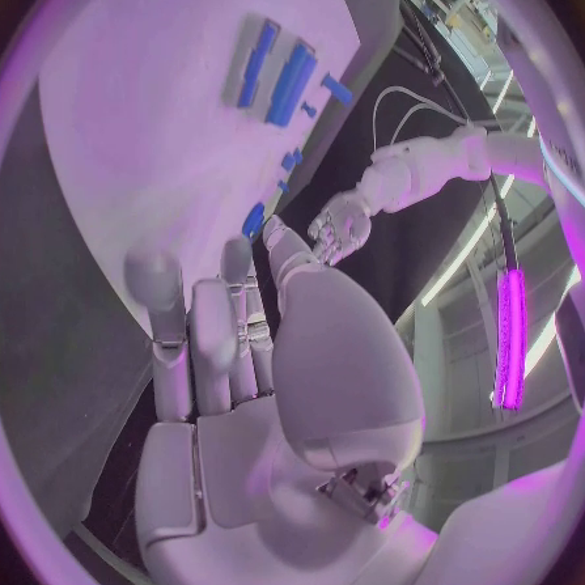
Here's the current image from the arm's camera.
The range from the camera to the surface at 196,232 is 17.7 cm.
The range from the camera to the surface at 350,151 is 60.1 cm.
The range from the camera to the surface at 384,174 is 28.1 cm.
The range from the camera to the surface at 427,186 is 28.9 cm.
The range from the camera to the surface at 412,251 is 90.6 cm.
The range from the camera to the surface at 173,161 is 9.1 cm.
